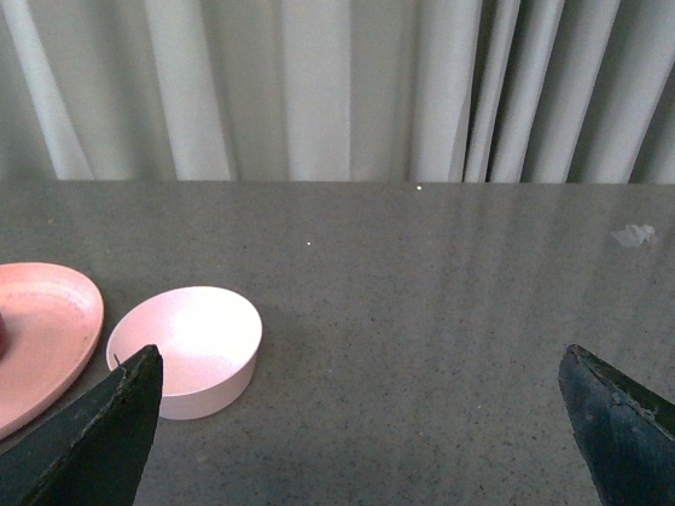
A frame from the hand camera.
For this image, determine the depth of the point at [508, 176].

70.4 cm

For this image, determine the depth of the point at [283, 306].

47.8 cm

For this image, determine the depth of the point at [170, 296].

42.3 cm

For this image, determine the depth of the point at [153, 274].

51.9 cm

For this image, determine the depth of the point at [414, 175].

72.4 cm

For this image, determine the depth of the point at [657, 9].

57.4 cm

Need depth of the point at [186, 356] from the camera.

41.3 cm

